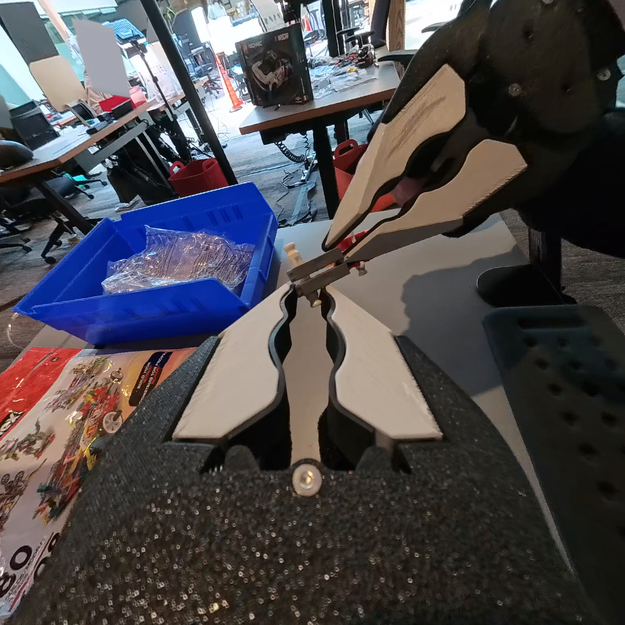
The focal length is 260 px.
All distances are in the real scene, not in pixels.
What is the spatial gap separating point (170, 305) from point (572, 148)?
0.35m

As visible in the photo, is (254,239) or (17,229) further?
(17,229)

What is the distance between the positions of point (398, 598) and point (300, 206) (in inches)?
84.64

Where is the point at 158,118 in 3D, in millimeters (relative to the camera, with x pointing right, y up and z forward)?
(-1424, 1784, 2418)

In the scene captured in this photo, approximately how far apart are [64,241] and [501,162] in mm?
3843

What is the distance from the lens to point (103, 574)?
0.04 meters

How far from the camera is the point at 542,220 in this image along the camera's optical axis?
220 millimetres

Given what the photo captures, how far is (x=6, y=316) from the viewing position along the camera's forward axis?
207.7cm

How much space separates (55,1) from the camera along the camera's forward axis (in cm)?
394.7

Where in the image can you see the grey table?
(433, 270)

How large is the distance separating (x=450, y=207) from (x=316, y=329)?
0.702ft

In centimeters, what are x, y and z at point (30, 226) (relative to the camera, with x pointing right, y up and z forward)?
(-368.2, 112.7, 341.9)

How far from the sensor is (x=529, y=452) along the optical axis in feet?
0.64

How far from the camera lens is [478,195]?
12.9 centimetres

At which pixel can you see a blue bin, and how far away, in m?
(145, 314), 0.320 m

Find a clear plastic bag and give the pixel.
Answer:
(179,260)

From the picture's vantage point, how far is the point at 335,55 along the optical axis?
1.94 metres

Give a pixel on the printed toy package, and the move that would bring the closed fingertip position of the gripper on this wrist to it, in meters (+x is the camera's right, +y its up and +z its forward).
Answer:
(50, 423), offset (-0.312, -0.147, 0.161)

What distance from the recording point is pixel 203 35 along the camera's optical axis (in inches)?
157.30

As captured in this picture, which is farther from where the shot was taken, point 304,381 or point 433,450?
point 304,381

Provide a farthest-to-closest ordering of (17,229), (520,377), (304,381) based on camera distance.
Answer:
(17,229) → (304,381) → (520,377)
